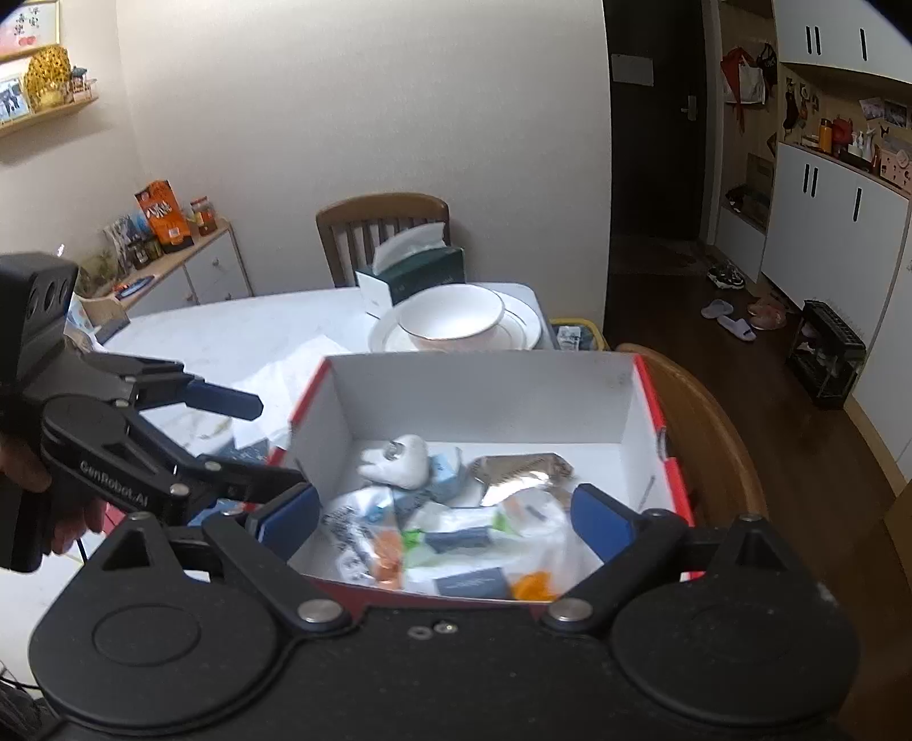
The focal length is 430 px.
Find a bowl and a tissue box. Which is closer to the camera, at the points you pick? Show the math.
Bowl: at (457, 314), depth ≈ 48.5 cm
Tissue box: at (438, 266), depth ≈ 61.9 cm
Compare the depths: 48.5 < 61.9
Closer: bowl
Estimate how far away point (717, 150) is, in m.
2.068
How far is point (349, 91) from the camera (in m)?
1.018
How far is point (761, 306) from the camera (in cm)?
184.3
